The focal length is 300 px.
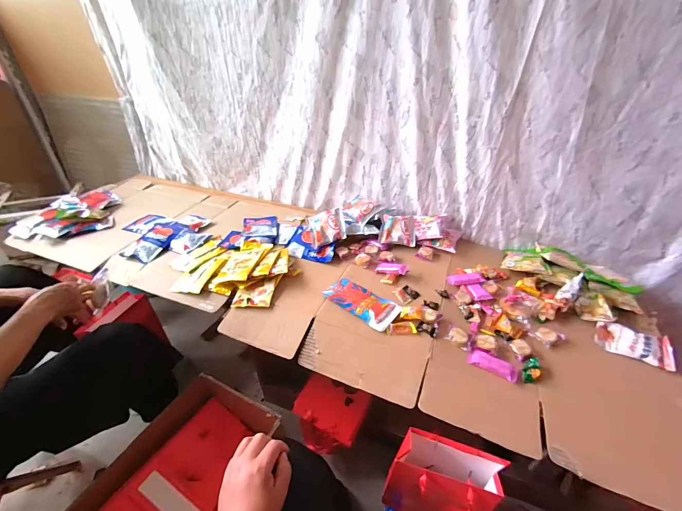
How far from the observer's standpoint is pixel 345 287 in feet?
2.71

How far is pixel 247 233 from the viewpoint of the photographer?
3.307 feet

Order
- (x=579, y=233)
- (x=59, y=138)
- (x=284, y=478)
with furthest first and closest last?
(x=59, y=138)
(x=579, y=233)
(x=284, y=478)

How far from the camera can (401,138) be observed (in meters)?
0.94

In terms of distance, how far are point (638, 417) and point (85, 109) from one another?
2.25 m

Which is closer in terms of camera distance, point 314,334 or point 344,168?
point 314,334

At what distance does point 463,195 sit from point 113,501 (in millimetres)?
1178

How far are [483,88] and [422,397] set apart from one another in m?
0.76

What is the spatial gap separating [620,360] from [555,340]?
0.437 feet

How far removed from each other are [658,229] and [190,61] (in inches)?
60.21

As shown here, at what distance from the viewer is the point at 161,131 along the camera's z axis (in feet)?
4.33

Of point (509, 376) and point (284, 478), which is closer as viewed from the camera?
point (284, 478)

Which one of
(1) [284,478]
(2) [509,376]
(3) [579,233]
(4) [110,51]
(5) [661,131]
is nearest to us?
(1) [284,478]

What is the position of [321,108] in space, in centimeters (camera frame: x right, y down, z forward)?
(-6.3, -48.1, 98.4)

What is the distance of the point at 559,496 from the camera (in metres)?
0.77

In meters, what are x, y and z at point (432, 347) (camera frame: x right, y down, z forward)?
(0.209, 0.209, 0.684)

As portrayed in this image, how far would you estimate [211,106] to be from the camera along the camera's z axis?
1123 millimetres

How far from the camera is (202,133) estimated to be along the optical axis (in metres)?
1.19

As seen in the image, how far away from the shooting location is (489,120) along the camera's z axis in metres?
0.80

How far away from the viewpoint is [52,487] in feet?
2.82

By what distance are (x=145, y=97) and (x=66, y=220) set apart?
0.59 meters

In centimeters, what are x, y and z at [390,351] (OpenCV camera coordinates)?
(11.2, 21.7, 68.0)

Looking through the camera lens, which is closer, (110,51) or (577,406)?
(577,406)
